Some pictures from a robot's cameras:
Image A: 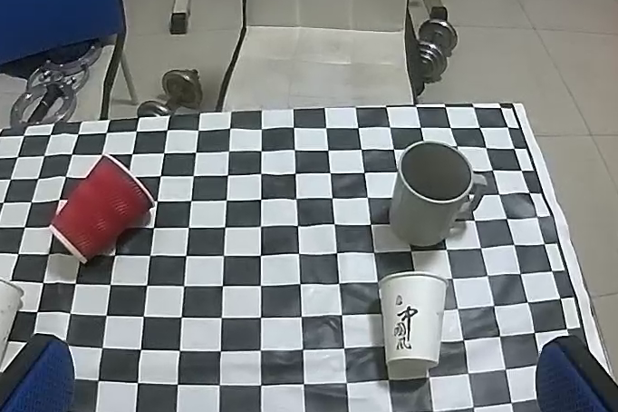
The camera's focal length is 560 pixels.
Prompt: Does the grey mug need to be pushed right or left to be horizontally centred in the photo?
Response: Left.

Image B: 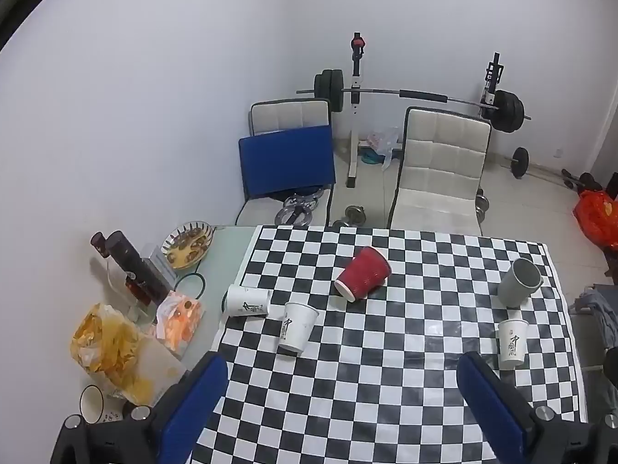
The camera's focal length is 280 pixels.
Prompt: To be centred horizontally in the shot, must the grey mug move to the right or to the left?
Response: Left.

